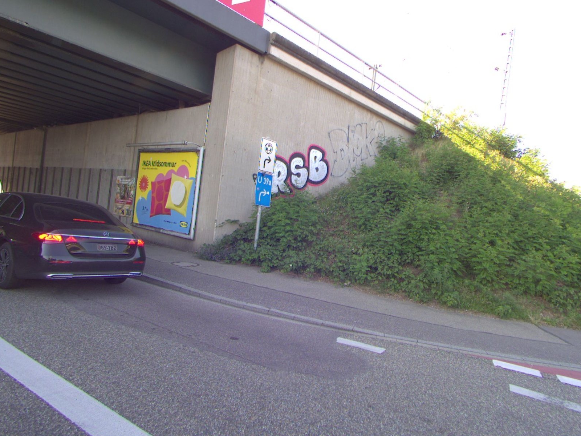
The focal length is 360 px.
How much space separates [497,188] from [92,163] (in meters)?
16.1

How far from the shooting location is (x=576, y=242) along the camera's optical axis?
8164mm

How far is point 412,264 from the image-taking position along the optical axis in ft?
29.2

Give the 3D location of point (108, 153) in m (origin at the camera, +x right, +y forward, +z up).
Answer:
(-7.58, 15.50, 2.60)

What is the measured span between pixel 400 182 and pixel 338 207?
7.25 feet

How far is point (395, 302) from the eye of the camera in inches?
293

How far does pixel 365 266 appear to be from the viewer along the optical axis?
8325mm

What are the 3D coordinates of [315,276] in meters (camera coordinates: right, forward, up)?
(0.62, 8.74, -1.39)

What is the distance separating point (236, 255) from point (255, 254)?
496 mm

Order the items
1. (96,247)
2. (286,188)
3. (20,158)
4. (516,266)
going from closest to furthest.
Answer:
(96,247) → (516,266) → (286,188) → (20,158)

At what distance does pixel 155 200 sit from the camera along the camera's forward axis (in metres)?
12.6

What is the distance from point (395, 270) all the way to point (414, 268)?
0.90 meters

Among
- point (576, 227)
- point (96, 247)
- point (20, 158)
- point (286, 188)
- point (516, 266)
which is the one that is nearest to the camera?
point (96, 247)

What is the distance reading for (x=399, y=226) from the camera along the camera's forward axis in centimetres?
870

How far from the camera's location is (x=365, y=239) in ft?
30.4

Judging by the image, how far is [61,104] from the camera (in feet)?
53.7

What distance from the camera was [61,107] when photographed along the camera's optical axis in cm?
1687

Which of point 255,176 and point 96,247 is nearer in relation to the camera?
point 96,247

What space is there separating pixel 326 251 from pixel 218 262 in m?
2.97

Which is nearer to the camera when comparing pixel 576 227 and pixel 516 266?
pixel 516 266

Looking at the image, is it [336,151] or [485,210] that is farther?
[336,151]

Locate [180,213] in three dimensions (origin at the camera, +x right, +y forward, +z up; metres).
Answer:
(-3.47, 11.61, 0.13)

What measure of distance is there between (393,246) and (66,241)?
7052 millimetres
